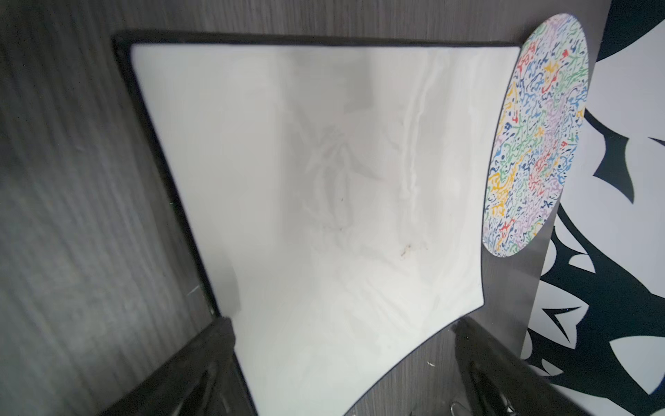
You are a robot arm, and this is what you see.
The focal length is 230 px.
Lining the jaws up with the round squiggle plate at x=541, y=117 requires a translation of 24.0 centimetres to the right and 4.5 centimetres up.
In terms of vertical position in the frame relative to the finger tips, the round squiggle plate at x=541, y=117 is further up.
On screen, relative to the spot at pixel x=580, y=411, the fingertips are higher.
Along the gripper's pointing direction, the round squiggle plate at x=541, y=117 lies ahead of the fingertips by 22.0 centimetres.
